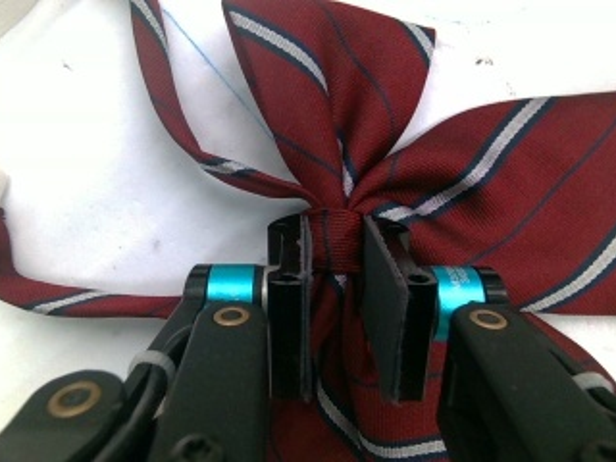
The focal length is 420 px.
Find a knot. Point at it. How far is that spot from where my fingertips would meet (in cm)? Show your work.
Where the fingertips would meet: pixel (330, 258), depth ≈ 11.4 cm
Knot: pixel (335, 224), depth ≈ 8.9 cm
Forward = object depth - fingertip depth = 8.9 - 11.4 = -2.5 cm
Right of the fingertips ≈ -0.1 cm
Down from the fingertips ≈ -0.9 cm
Straight-line distance = sqrt(forward^2 + right^2 + down^2) = sqrt((-2.5)^2 + (-0.1)^2 + (-0.9)^2) = 2.7 cm
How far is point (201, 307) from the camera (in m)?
0.082
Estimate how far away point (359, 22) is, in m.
0.094
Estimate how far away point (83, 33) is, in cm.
12.4
